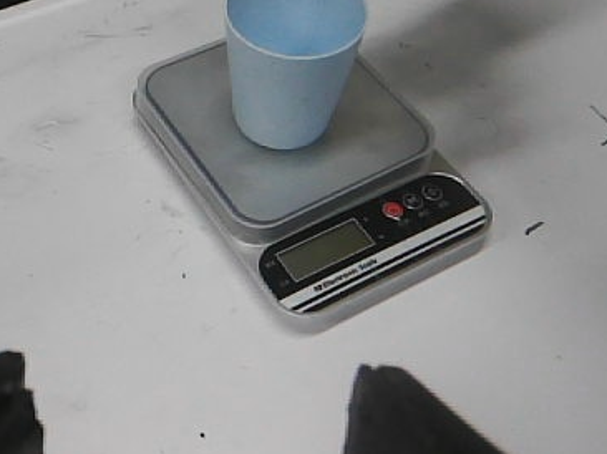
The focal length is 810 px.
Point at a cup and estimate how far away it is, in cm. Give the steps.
Pixel: (296, 15)
Endpoints: (228, 56), (354, 56)
Span in the image = 354 − 228 = 126 px
Physical span ≈ 6.6 cm
Distance = focal length × physical span ÷ span in the image = 810 × 6.6 ÷ 126 = 42.4 cm
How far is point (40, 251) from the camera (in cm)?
47.6
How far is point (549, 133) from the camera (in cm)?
54.3
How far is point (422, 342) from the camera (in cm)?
44.5
